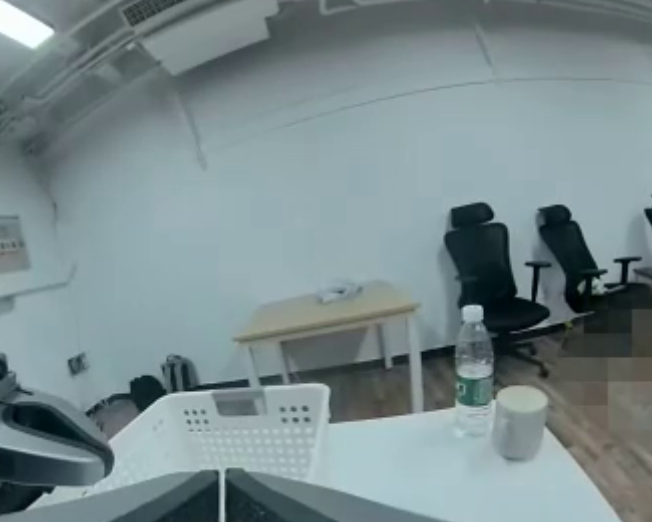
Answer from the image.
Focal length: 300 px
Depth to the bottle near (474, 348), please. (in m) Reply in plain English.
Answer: From the lens, the bottle near (474, 348) is about 0.50 meters away.
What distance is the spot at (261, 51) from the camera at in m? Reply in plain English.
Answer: The range from the camera to the spot at (261, 51) is 2.46 meters.
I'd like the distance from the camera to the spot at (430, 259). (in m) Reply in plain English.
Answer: From the look of it, the spot at (430, 259) is 2.56 meters from the camera.
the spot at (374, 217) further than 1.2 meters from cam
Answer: yes
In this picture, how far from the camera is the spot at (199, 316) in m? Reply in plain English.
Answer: The spot at (199, 316) has a depth from the camera of 2.51 meters.
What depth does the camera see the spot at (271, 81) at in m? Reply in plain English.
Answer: The depth of the spot at (271, 81) is 2.47 meters.
